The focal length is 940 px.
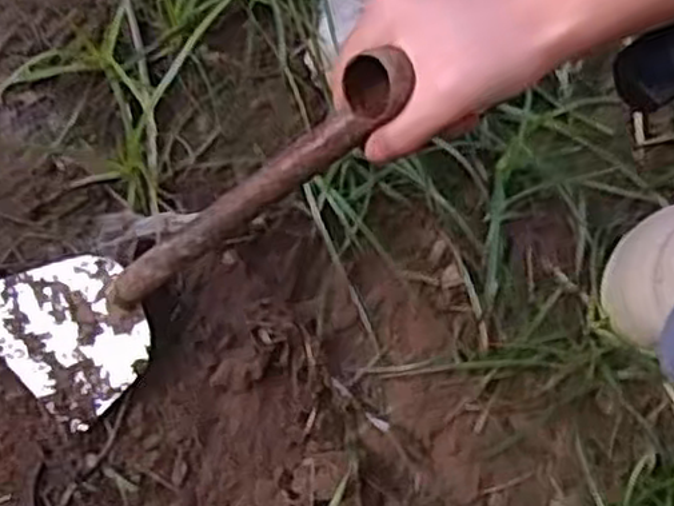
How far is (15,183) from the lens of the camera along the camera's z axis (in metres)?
0.587

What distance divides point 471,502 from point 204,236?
0.714 ft

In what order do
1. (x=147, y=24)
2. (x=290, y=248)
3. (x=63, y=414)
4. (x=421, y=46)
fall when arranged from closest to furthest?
(x=421, y=46), (x=63, y=414), (x=290, y=248), (x=147, y=24)

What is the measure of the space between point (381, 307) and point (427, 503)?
4.81 inches

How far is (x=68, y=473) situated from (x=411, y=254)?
0.804ft

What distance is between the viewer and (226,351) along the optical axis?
0.548m

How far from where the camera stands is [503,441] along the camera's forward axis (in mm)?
542

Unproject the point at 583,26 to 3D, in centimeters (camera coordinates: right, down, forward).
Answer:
(10.4, -9.5, 41.6)

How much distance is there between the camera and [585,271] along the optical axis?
23.14 inches

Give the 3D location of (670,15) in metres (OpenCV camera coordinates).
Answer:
(0.143, -0.101, 0.424)

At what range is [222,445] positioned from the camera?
0.521 m

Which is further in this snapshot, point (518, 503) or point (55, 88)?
point (55, 88)

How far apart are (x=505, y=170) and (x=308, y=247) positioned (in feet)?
0.436

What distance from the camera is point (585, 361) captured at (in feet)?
1.816

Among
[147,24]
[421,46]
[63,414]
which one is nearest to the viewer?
[421,46]

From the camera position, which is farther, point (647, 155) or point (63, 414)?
point (647, 155)

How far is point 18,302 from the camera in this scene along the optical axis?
531 mm

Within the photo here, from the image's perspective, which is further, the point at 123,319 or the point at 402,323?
the point at 402,323

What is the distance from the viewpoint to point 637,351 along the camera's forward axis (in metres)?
0.555

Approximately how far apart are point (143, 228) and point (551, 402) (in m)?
0.260

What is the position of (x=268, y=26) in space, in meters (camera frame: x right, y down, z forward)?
(-0.046, -0.149, 0.635)

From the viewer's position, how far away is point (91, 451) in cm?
51.0

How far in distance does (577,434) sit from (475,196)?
0.522ft
